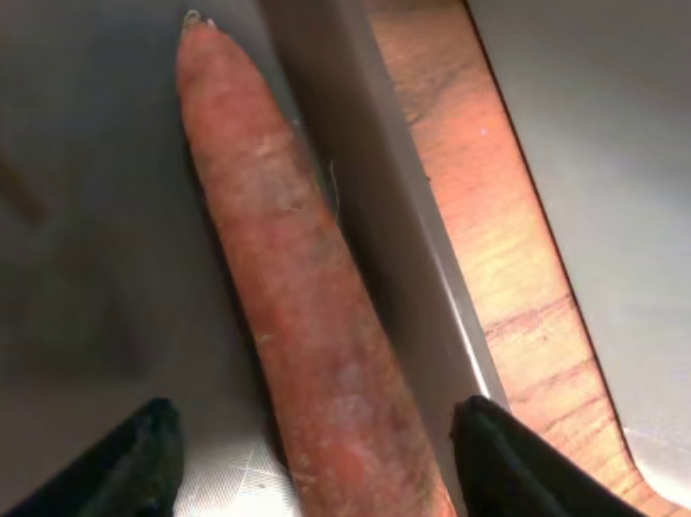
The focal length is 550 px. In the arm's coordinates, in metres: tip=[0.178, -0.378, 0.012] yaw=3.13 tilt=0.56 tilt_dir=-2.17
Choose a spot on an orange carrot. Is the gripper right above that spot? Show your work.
Orange carrot: at (355, 443)
Spot straight below the gripper: (308, 428)
Gap right in the picture ≈ 0.006 m
Gap up in the picture ≈ -0.001 m
Picture right, in the arm's axes = (cos(yaw), sin(yaw)) = (cos(3.13), sin(3.13)) = (-1.000, 0.012)
Picture up, in the arm's axes = (-sin(yaw), cos(yaw)) = (-0.012, -1.000)
Move = gap right × picture right + gap up × picture up = 0.006 × (-1.000, 0.012) + (-0.001) × (-0.012, -1.000) = (-0.006, 0.001) m
Goal = tip + move = (0.178, -0.378) + (-0.006, 0.001) = (0.172, -0.377) m
Length of the move = √((-0.006)² + 0.001²) = 0.006 m
Lined up (within 0.02 m)? 0.006 < 0.02, so yes
